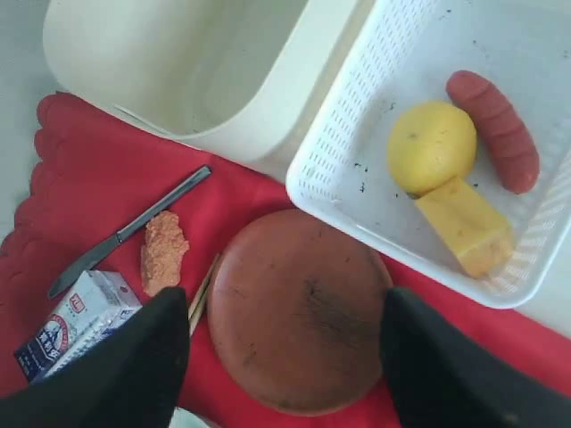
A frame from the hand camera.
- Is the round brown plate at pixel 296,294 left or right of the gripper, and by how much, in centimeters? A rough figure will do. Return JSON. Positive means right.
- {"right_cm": 1}
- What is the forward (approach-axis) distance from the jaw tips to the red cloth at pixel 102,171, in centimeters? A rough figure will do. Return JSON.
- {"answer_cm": 31}
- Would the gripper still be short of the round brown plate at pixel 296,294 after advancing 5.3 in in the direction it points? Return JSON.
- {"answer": true}
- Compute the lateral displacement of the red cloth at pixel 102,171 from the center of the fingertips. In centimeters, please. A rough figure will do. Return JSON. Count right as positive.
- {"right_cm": -17}
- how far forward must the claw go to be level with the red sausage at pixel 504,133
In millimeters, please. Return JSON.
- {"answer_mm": 182}
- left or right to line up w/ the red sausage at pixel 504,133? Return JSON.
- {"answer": "right"}
